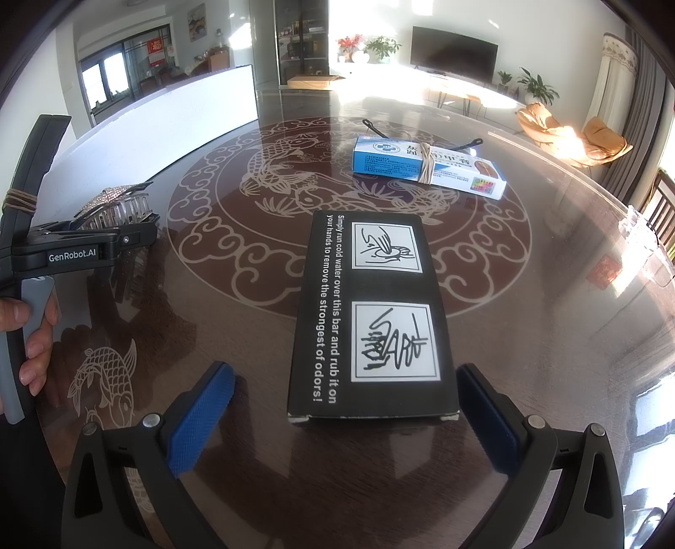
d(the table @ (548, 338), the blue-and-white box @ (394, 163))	171 mm
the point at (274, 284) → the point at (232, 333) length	36 mm
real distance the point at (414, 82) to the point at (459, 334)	2864 mm
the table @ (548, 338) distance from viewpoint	116 mm
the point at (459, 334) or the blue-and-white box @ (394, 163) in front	the point at (459, 334)
